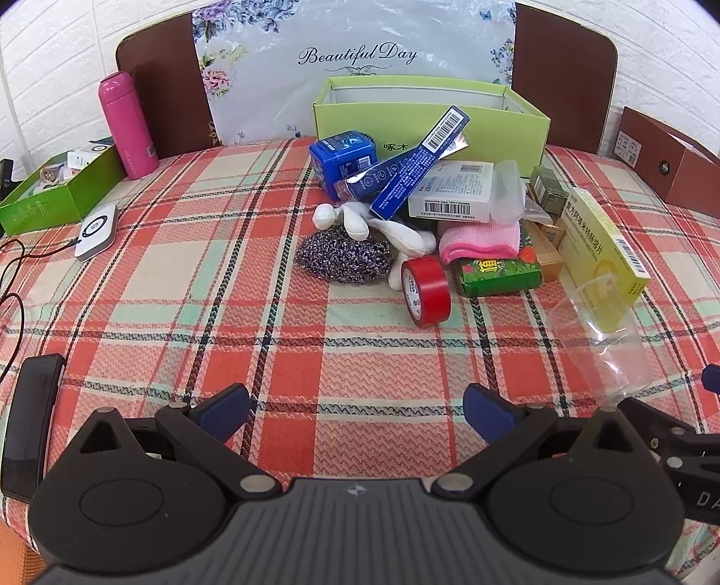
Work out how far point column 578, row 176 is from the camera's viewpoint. 0.387 m.
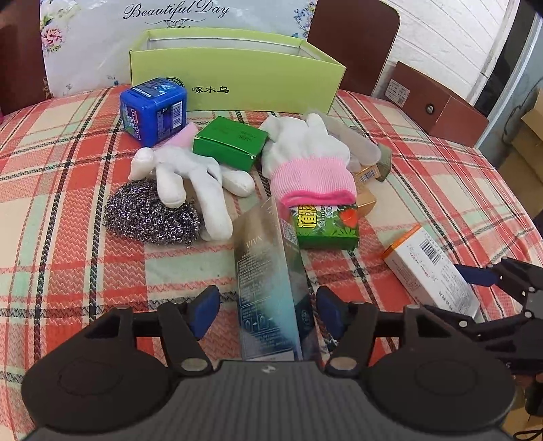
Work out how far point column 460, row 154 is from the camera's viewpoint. 0.466 m.
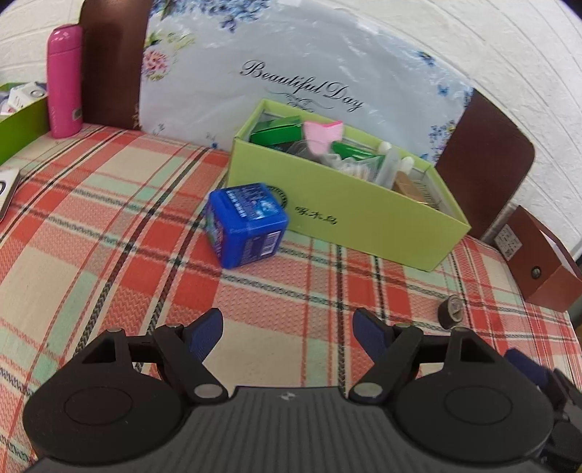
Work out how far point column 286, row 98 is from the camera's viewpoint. 0.339 m.
